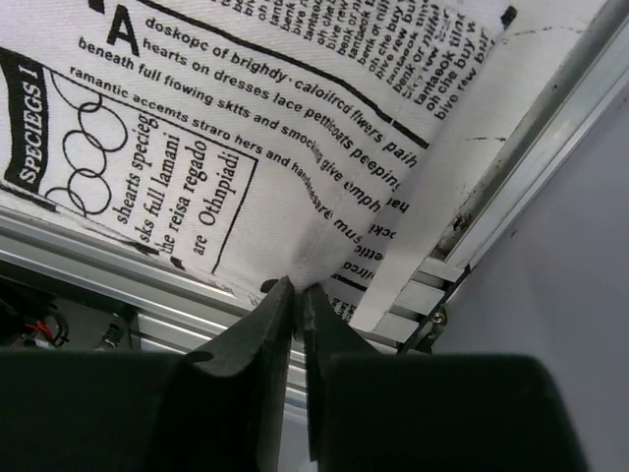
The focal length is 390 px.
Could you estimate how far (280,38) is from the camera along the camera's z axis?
0.114 metres

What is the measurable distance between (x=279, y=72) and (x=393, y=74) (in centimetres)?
3.5

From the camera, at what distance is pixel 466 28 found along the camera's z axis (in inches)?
4.03

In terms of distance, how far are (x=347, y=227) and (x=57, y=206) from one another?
13.9 centimetres

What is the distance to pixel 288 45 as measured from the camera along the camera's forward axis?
11.5 cm

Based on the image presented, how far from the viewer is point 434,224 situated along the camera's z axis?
0.490 ft

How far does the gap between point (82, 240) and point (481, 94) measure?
0.713ft

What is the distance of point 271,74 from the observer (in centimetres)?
12.2

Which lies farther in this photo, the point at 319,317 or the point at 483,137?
the point at 483,137

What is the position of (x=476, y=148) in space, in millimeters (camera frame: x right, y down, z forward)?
(53, -31, 126)

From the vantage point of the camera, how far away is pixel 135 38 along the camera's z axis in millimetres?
123

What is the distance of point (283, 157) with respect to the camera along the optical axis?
14.0cm

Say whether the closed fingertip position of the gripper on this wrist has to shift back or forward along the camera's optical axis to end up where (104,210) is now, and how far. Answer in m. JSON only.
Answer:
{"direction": "forward", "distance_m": 0.027}

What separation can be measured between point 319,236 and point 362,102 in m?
0.051

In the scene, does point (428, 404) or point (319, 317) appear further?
point (319, 317)

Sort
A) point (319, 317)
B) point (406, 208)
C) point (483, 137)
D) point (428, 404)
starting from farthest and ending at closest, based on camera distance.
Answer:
point (406, 208) > point (483, 137) > point (319, 317) > point (428, 404)

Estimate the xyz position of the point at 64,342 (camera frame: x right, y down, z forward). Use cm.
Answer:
(-18.2, 7.3, 27.6)

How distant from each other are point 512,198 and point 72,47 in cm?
17.2

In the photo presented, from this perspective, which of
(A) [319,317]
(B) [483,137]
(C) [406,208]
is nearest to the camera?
(A) [319,317]

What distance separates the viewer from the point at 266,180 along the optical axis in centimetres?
14.8

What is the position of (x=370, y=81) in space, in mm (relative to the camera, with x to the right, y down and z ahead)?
(17, -48, 115)

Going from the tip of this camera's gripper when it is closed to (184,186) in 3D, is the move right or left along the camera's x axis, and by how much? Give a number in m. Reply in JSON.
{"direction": "left", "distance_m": 0.048}

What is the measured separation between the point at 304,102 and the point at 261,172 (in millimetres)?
33

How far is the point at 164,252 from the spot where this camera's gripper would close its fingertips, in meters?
0.076

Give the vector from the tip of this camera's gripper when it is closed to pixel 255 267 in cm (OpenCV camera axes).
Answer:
(-2.0, -0.5, 2.0)

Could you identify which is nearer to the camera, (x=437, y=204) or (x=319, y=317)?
(x=319, y=317)

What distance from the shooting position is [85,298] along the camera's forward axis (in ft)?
0.781
